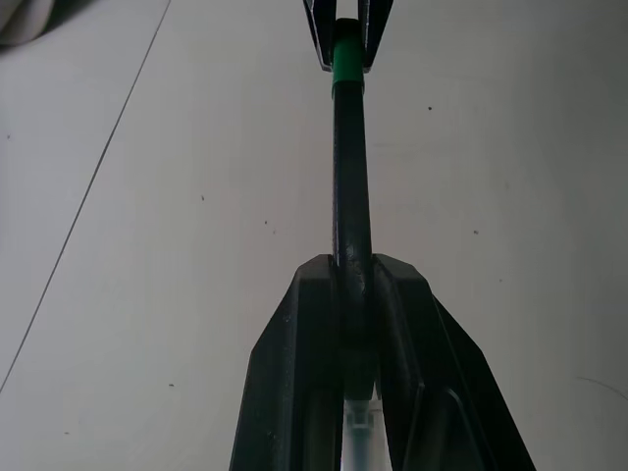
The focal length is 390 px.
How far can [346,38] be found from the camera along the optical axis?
0.12 m

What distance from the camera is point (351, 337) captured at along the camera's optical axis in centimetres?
8.3

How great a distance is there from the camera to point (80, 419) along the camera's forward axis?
0.17 meters

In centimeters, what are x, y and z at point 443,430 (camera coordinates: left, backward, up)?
(-2.1, -6.1, -3.1)

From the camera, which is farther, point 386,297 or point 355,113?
point 355,113

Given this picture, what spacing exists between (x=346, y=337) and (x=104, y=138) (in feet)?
0.79

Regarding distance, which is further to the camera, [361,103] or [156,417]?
[156,417]

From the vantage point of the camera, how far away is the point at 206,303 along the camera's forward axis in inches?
7.04

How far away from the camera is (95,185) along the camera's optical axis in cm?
24.2

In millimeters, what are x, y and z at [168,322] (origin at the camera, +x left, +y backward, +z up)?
(68, -181, -40)

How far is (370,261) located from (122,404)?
0.464 feet

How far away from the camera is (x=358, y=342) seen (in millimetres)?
82

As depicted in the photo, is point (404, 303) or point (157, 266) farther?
point (157, 266)

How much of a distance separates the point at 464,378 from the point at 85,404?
17.7cm

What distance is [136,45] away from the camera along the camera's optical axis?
0.934ft

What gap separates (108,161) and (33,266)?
7.7 cm

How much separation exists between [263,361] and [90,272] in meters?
0.19

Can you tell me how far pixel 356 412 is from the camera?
0.272 feet

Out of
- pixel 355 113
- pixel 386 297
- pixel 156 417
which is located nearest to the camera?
pixel 386 297

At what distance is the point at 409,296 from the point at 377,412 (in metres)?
0.03

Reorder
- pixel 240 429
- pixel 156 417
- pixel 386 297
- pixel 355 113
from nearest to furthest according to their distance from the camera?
1. pixel 240 429
2. pixel 386 297
3. pixel 355 113
4. pixel 156 417

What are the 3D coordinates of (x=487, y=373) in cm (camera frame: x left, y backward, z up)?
(-2.8, -6.2, -2.2)

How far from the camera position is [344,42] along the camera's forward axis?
0.12 metres
